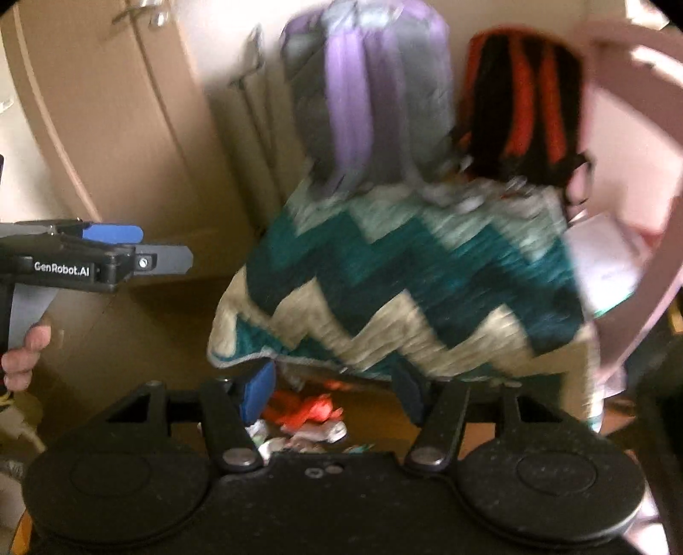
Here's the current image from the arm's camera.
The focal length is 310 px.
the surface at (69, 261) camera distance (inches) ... 5.2
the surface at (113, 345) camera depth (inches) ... 40.3
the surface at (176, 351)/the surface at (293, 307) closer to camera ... surface at (293, 307)
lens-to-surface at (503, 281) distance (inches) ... 17.2
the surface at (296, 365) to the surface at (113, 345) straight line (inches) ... 33.5
